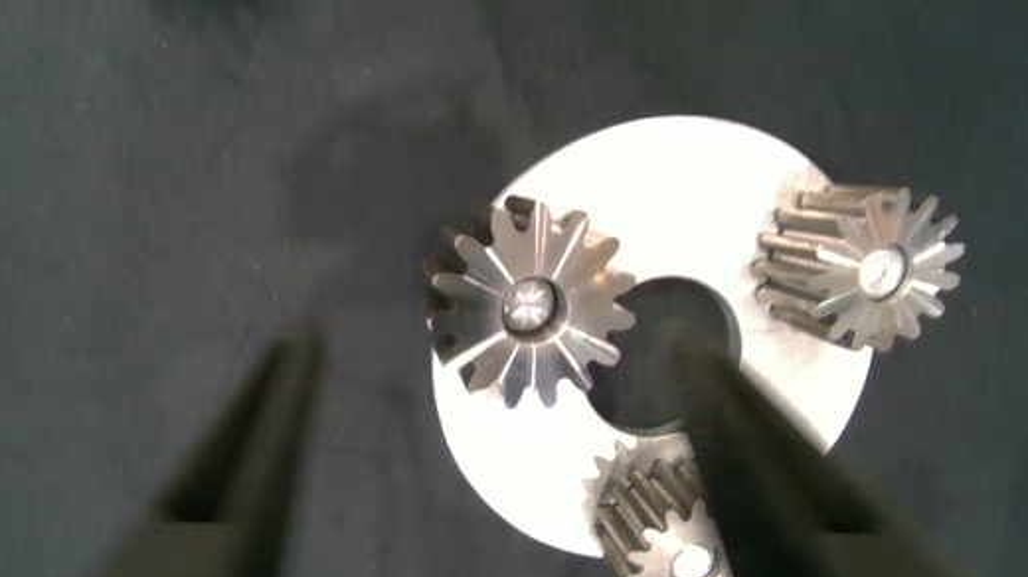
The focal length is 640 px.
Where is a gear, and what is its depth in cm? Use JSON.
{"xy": [528, 319], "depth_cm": 15.8}
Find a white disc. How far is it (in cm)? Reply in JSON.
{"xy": [673, 178], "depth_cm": 18.0}
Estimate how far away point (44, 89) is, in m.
0.166
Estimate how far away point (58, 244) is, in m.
0.177
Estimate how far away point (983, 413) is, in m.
0.224
